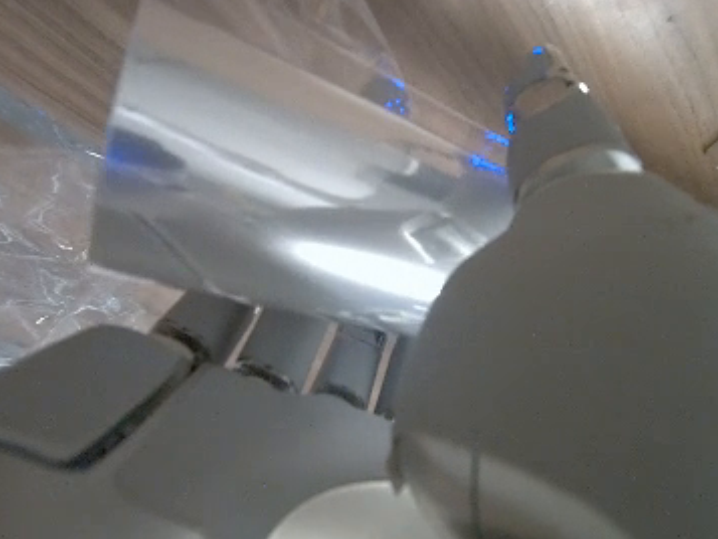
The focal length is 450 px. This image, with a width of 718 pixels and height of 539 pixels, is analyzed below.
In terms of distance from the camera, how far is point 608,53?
238 mm

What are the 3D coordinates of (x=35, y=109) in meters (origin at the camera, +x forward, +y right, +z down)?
(0.251, -0.174, -0.079)

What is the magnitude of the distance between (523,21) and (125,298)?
13.52 inches

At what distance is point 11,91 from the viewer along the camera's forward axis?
0.796ft

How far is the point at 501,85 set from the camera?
249mm

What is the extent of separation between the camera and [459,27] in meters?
0.225

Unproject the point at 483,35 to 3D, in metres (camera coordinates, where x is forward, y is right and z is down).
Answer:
(0.229, 0.063, -0.109)

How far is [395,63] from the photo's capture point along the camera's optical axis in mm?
237

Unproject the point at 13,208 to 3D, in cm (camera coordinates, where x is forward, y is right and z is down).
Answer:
(30.1, -22.5, -3.6)

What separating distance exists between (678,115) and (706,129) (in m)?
0.025

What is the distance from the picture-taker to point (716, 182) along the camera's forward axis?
31.0 cm

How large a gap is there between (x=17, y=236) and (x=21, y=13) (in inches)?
6.28

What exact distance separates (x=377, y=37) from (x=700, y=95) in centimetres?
19.3

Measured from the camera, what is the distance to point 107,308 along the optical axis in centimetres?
38.7

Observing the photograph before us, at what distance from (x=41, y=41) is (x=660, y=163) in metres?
0.363

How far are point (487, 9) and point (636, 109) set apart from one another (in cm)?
11.5

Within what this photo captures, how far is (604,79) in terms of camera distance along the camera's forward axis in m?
0.249

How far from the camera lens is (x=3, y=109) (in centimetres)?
25.0
